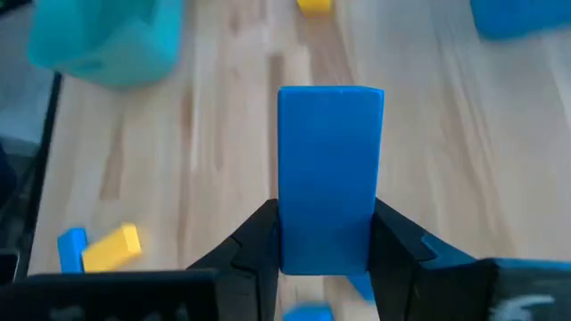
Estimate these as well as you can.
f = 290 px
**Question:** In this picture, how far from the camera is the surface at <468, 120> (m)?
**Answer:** I'd estimate 0.216 m.

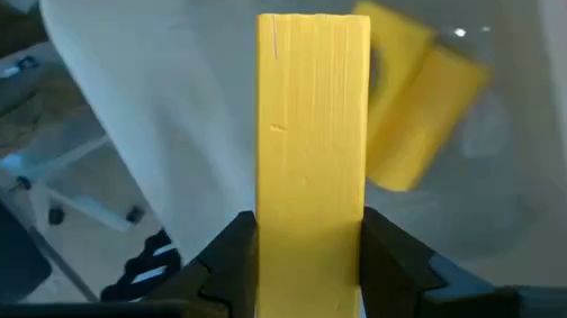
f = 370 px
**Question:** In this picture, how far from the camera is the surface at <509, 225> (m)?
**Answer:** I'd estimate 0.196 m.

